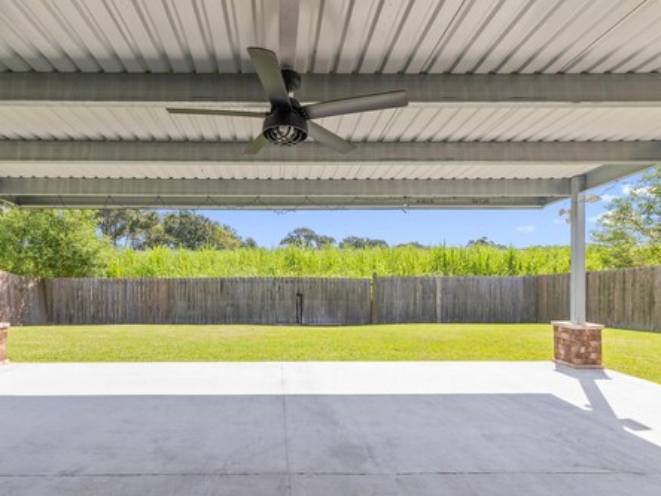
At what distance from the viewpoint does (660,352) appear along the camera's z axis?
789cm

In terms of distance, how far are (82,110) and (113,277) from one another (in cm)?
1208

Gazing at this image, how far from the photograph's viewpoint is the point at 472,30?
2980 millimetres

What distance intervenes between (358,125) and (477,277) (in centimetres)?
1082

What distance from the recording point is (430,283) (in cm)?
1395

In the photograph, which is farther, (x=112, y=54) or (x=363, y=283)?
(x=363, y=283)

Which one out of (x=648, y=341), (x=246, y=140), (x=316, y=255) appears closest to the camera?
(x=246, y=140)

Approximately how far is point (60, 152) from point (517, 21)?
4553 millimetres

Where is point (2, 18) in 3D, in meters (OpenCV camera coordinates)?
(-2.04, -1.42, 2.53)

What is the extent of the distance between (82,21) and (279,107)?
1.34m

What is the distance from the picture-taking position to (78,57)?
3.02 meters

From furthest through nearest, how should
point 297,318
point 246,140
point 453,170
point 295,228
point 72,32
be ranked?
point 295,228, point 297,318, point 453,170, point 246,140, point 72,32

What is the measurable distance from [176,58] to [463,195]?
4684 mm

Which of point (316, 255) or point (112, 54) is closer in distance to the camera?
point (112, 54)

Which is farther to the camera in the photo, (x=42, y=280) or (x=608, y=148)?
(x=42, y=280)

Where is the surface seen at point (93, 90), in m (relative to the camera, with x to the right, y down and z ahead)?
(-1.86, -1.22, 3.21)

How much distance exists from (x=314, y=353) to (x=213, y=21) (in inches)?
237

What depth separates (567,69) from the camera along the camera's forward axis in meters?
3.60

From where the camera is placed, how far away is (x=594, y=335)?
6.24 m

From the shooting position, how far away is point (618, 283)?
38.6 ft

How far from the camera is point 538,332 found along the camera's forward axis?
11221 millimetres

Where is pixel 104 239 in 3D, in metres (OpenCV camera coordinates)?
(-8.62, -0.34, 15.45)

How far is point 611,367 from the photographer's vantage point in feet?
22.2
